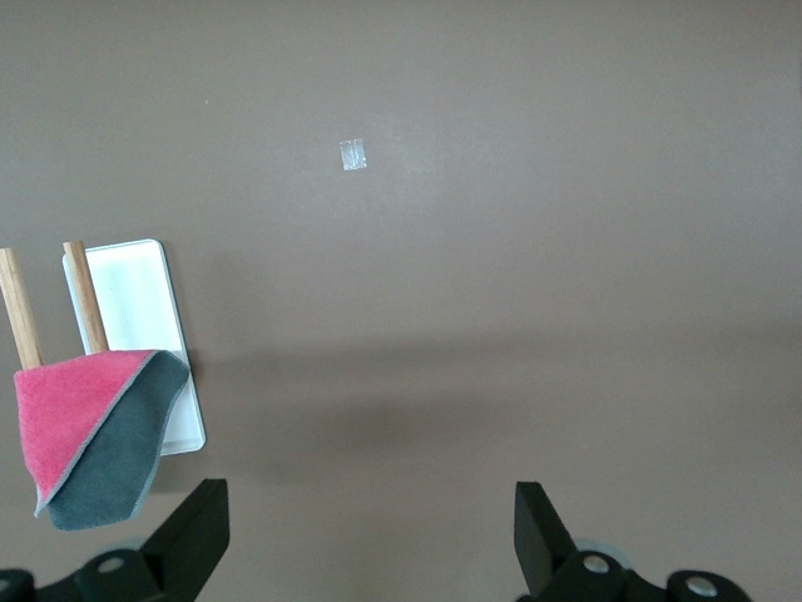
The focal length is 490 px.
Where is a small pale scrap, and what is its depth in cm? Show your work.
Pixel: (354, 153)
Edges: (350, 139), (355, 169)
Apparent size = √((355 − 350)² + (169 − 139)²) = 30 px
Actual size ≈ 3.1 cm
Distance from the camera = focal length × actual size / apparent size = 490 × 3.1 / 30 = 50.6 cm
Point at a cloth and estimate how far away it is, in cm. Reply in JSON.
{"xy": [94, 439], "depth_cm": 42.5}
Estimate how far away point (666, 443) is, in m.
0.56
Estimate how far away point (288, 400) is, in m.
0.55
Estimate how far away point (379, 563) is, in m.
0.57
